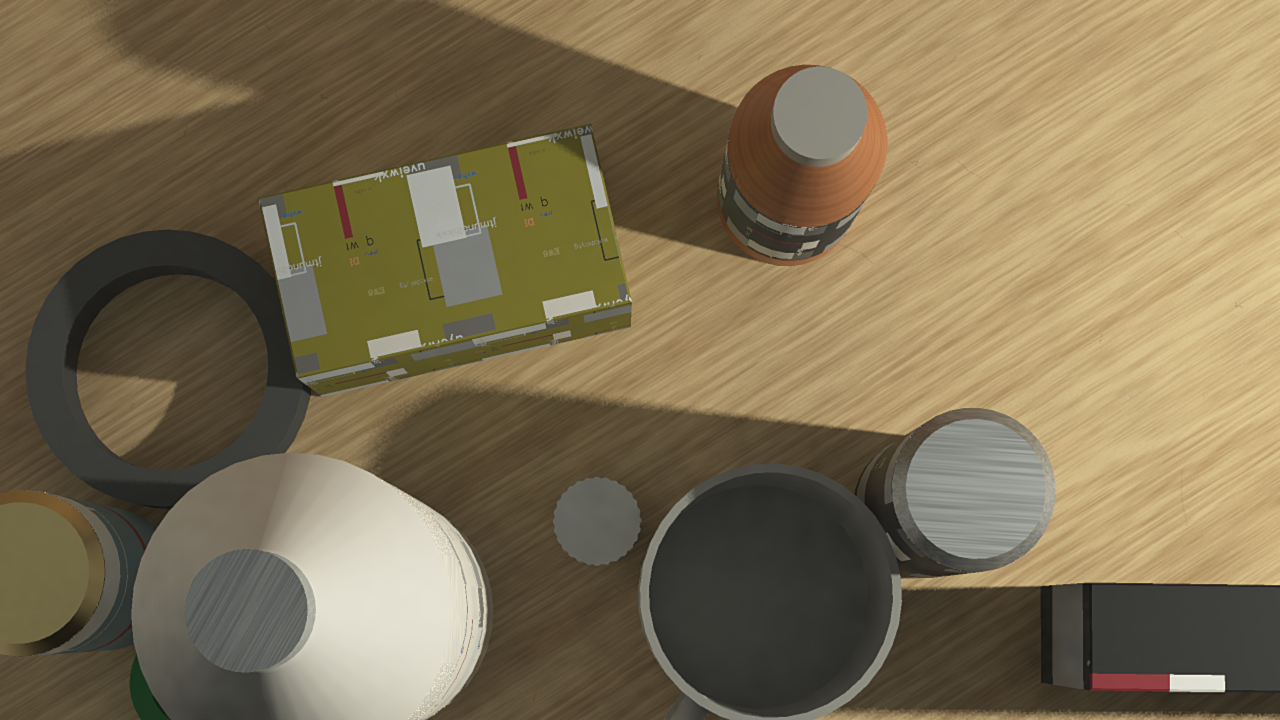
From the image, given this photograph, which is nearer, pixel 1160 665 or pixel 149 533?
pixel 1160 665

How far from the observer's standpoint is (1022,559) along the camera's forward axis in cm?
88.9

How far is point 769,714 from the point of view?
821mm

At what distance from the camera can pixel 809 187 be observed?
0.778m

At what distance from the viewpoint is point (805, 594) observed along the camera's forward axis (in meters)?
0.883

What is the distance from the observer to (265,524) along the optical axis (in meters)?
0.616

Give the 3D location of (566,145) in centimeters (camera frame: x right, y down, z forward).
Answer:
(-2.6, -7.5, 82.9)

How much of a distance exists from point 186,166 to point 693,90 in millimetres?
196

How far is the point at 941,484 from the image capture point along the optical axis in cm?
75.8

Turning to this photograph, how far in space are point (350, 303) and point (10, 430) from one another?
0.525ft

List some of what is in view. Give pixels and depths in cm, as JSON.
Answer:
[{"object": "can", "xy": [67, 574], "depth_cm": 75.2}, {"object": "box", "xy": [447, 261], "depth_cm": 82.4}]

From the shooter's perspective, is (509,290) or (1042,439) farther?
(1042,439)

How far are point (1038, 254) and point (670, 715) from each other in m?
0.225

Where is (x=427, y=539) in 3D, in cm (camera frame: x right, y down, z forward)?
(-5.9, 5.0, 65.4)

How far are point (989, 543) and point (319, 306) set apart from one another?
0.806 feet

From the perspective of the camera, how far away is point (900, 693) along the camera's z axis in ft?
2.898

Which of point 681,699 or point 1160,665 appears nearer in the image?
point 1160,665

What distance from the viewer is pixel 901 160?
35.64 inches
